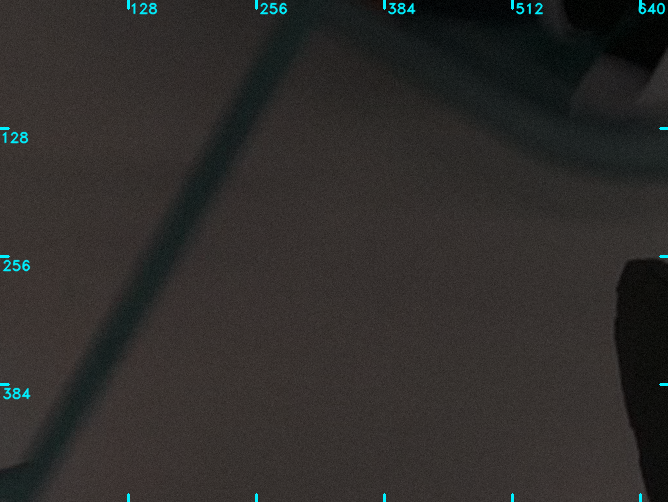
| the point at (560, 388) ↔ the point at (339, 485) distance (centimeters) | 9.7 |
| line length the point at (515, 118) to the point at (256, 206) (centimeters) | 14.6 |
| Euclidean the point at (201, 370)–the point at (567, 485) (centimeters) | 15.5 |
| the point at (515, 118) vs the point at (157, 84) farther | point at (157, 84) |
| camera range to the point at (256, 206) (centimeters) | 47.3 |
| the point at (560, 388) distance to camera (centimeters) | 44.0 |
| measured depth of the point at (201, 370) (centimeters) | 47.9 |
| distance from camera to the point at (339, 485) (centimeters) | 46.3 |
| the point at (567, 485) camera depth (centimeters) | 43.9 |
